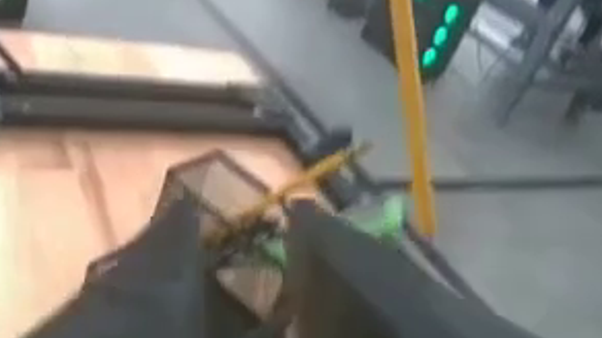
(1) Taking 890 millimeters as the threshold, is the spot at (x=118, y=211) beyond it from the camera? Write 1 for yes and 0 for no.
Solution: 0
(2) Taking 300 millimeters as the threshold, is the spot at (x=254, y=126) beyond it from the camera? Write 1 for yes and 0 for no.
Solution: 1
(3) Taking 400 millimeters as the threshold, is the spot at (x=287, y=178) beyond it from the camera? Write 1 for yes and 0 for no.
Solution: 1
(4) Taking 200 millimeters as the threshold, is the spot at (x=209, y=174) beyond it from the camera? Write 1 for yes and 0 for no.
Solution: 1
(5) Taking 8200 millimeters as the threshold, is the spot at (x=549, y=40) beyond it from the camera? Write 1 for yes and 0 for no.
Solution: 0
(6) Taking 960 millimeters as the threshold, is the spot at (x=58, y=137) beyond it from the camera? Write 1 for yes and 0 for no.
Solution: 0
